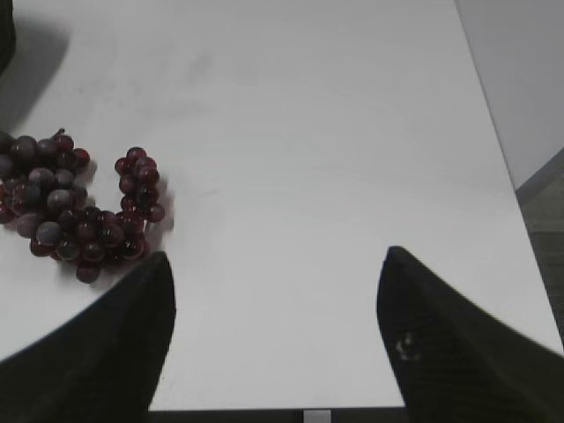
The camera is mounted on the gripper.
1. From this vantage point, how far off is the spot at (x=523, y=168)?
About 17.9 inches
2. What's the spatial distance between the spot at (x=523, y=168) and the spot at (x=467, y=372)?
About 17.5 inches
3. Now find how far the spot at (x=345, y=233) is from the spot at (x=90, y=327).
About 13.7 inches
4. Can you tell how far the spot at (x=345, y=233) is from the camera?
About 16.3 inches
5. Less than 2 inches from the camera: is that where the spot at (x=90, y=327) is? Yes or no?
No
6. At what distance from the camera does the spot at (x=10, y=300) appear?
About 14.4 inches
7. the spot at (x=442, y=354) further than 7.7 inches from cam
Yes or no?
No
